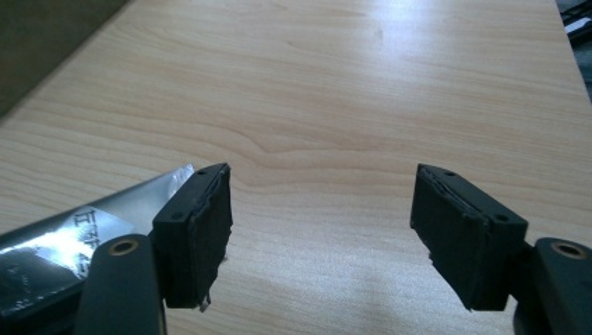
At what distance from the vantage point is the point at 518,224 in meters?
0.065

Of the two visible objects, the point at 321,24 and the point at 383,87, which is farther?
the point at 321,24

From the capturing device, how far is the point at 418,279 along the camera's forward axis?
14.2 cm

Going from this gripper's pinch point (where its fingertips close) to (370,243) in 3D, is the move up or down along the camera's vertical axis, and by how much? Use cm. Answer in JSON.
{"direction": "down", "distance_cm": 3.2}

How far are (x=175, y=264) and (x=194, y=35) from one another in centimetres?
24.4

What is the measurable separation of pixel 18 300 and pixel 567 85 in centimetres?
32.4

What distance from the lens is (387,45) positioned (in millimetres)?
238

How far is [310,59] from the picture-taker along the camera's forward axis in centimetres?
23.4

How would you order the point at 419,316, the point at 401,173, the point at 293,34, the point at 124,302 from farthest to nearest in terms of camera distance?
the point at 293,34, the point at 401,173, the point at 419,316, the point at 124,302

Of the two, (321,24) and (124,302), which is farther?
(321,24)

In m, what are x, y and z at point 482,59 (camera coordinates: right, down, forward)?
(0.138, -0.079, 0.222)

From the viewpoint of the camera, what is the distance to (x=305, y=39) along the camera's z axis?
24.9cm

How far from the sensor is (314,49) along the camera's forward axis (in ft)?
0.788

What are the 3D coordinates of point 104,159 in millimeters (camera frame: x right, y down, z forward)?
(-123, -5, 194)

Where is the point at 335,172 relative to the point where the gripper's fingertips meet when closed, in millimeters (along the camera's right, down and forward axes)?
(15, -3, 65)

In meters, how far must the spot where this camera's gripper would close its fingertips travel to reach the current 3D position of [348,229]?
0.056

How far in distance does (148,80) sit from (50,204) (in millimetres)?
110

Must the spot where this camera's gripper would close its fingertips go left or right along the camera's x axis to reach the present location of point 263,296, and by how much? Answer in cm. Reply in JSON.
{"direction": "left", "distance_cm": 2.4}

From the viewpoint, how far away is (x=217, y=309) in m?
0.141

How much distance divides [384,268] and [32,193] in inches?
8.25

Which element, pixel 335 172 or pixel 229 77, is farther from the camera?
pixel 229 77

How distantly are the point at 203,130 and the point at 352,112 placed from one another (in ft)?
0.328

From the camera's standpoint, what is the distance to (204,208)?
0.250 ft

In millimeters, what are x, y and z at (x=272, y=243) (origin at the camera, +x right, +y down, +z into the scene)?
(-12, 39, 157)

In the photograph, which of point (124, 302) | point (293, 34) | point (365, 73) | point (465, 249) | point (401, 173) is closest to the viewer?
point (124, 302)

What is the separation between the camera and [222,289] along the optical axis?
0.146 metres

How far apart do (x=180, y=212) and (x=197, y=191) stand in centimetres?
1.1
